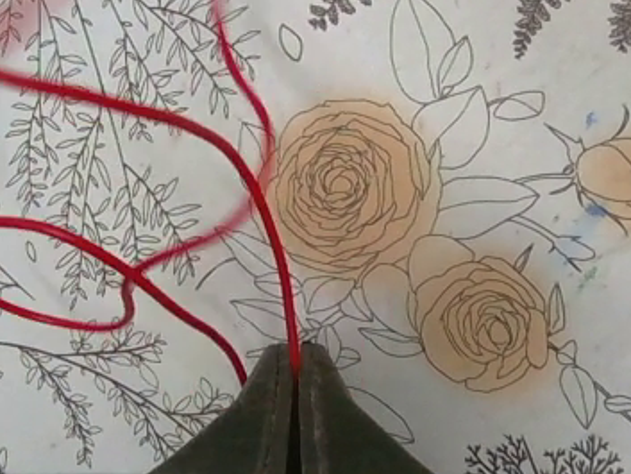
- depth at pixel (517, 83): 14 cm
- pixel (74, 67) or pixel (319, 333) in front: pixel (319, 333)
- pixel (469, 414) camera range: 14 cm
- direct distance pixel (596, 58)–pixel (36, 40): 14 cm
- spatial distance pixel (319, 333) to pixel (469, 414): 4 cm
